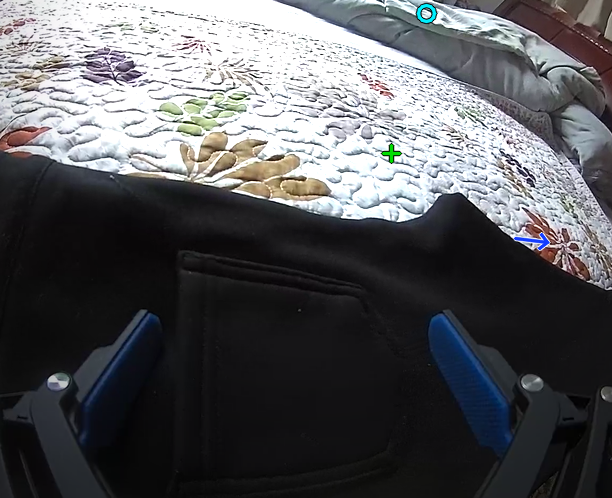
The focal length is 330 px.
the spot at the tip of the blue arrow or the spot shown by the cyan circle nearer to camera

The spot at the tip of the blue arrow is closer.

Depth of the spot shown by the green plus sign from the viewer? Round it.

About 0.31m from the camera.

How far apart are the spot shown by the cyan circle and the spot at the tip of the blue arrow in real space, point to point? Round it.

It comes to 0.83m.

